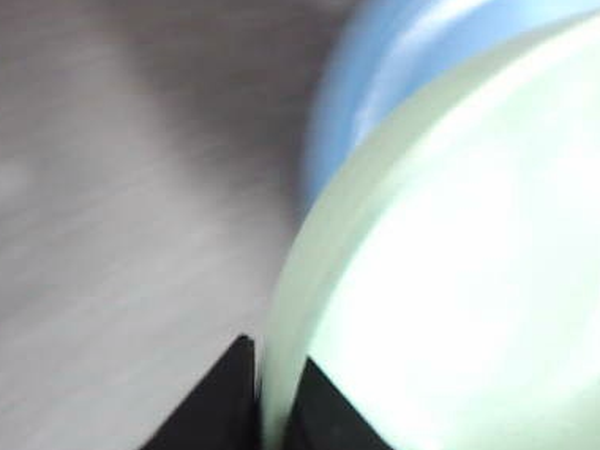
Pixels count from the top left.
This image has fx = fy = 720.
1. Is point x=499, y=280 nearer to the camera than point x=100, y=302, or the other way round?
Point x=499, y=280
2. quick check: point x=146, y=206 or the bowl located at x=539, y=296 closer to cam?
The bowl located at x=539, y=296
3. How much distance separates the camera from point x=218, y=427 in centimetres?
9.0 centimetres
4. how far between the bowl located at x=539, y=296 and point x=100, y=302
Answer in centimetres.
13.7 centimetres
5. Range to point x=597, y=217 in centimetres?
14.9 centimetres
